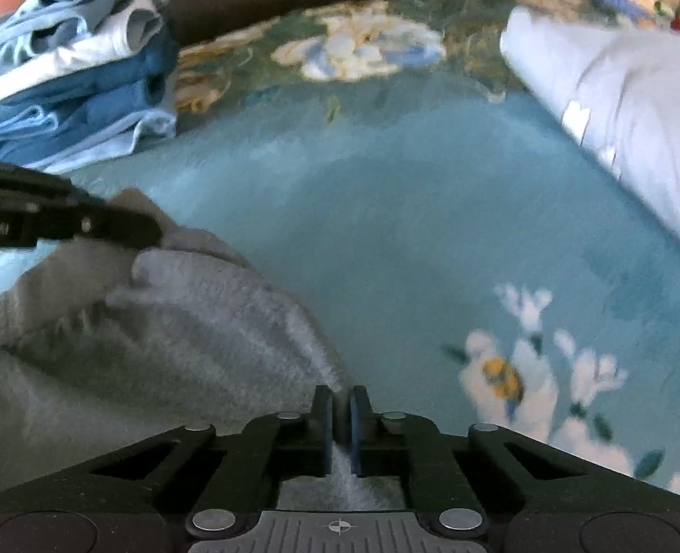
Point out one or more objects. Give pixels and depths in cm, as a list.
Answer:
- teal flowered blanket (400, 233): 25.0 cm
- pale blue pillow (678, 144): 20.1 cm

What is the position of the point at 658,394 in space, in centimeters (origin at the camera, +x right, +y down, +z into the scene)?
(17.0, 5.9, 16.8)

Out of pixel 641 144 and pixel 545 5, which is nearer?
pixel 641 144

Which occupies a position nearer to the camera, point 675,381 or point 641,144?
point 675,381

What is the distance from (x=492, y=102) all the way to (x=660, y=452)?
0.301m

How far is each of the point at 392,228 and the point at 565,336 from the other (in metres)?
0.120

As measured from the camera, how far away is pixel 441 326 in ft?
0.689

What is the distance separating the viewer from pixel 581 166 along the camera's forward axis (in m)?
0.271

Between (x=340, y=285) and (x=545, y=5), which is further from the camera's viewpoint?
(x=545, y=5)

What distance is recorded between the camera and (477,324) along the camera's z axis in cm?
20.9

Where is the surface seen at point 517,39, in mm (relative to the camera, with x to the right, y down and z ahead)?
(152, -208, 296)

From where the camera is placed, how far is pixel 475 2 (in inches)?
19.66

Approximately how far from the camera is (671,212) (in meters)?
0.209

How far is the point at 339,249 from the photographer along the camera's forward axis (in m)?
0.246

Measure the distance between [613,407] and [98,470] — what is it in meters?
0.215

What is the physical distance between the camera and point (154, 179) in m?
0.307

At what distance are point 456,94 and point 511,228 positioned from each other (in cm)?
16.6

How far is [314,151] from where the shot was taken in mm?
306
